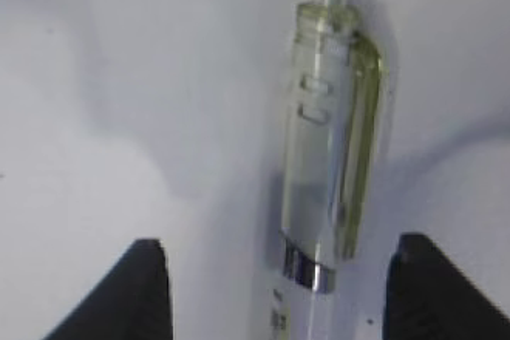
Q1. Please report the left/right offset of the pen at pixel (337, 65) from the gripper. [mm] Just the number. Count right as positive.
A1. 11

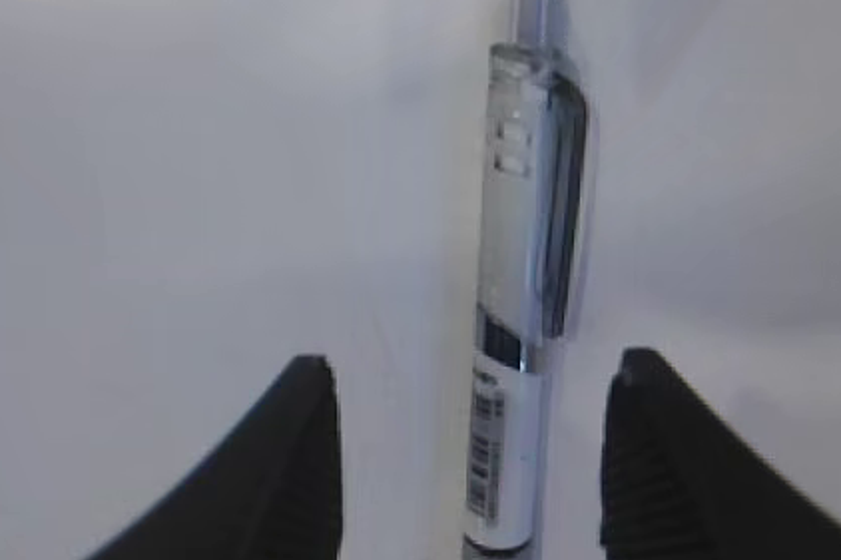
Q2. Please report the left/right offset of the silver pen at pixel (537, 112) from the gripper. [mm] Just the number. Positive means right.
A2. 11

